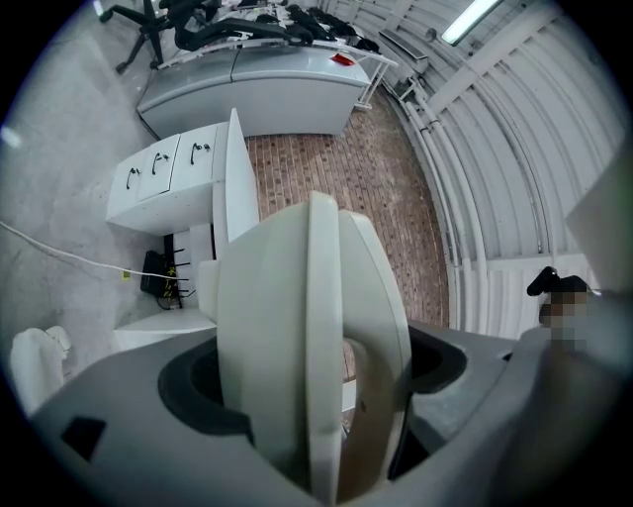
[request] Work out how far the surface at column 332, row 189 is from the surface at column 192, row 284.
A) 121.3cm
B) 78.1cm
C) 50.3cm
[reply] A
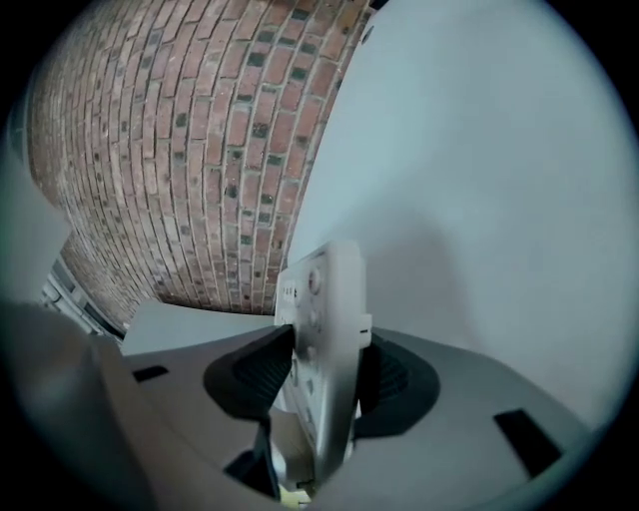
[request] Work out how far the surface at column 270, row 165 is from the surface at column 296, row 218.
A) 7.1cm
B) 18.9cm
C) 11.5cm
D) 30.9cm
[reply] B
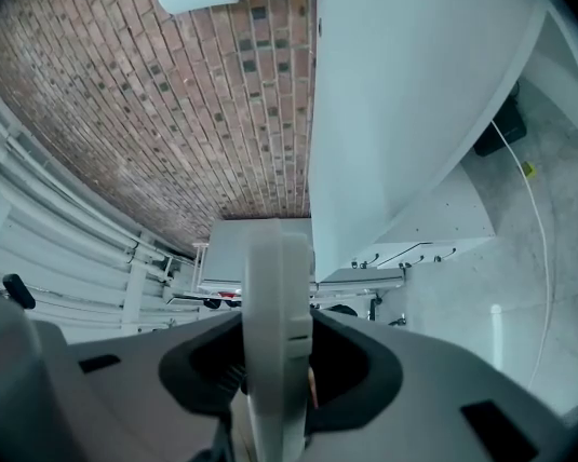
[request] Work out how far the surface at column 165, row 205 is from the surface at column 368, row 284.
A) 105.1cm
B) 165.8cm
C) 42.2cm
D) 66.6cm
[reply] B
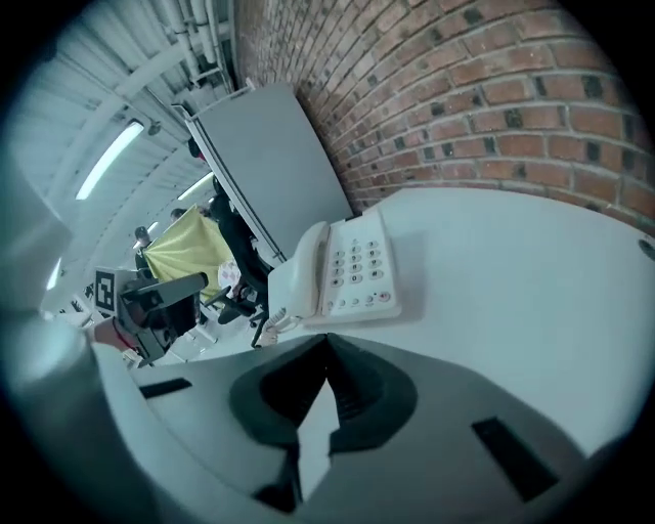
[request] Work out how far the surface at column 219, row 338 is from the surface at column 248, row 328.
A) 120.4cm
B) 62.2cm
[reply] B
